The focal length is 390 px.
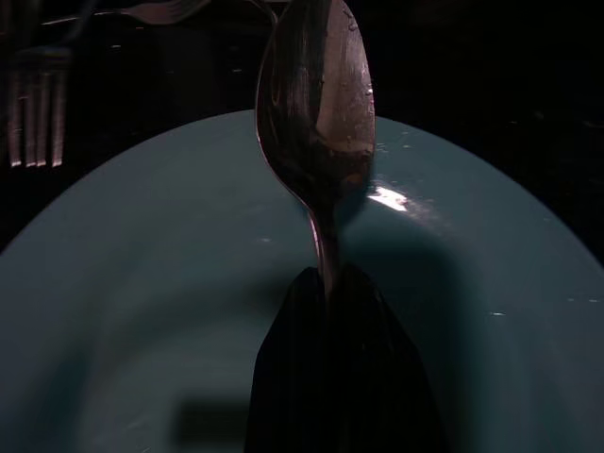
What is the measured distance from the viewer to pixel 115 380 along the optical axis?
11.7 centimetres

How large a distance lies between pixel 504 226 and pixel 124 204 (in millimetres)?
133

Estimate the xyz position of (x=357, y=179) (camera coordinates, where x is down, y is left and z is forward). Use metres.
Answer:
(-0.013, -0.015, 0.113)

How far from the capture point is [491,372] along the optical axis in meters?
0.12

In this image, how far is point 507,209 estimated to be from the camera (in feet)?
0.43

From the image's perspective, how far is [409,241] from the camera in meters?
0.14

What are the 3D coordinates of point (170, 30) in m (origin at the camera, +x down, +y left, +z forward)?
(-0.109, 0.076, 0.216)

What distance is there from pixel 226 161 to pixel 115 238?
0.156ft

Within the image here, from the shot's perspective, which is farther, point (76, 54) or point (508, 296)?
point (76, 54)

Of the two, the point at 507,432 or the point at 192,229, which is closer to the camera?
the point at 507,432

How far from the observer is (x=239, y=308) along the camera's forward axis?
12.9cm

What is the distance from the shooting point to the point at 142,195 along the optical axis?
0.14 metres

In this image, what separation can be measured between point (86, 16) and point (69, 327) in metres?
0.18

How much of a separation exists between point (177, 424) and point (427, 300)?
8.6 cm

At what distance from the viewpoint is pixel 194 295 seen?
131 millimetres

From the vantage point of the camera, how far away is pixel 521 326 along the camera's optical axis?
0.387ft

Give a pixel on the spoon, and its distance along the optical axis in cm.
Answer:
(317, 112), 11.0 cm

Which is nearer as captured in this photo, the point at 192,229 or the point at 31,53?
the point at 192,229
